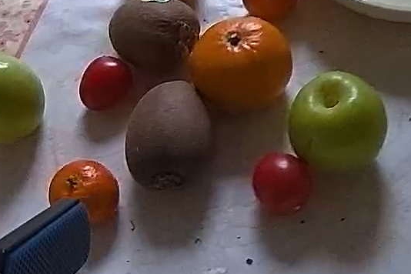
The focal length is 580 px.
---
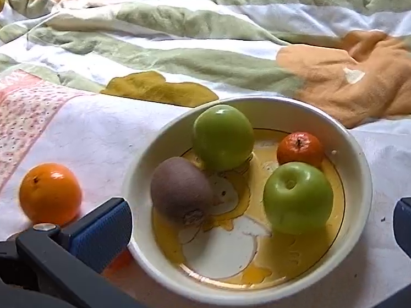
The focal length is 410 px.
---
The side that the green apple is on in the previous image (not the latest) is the right.
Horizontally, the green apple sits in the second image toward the right.
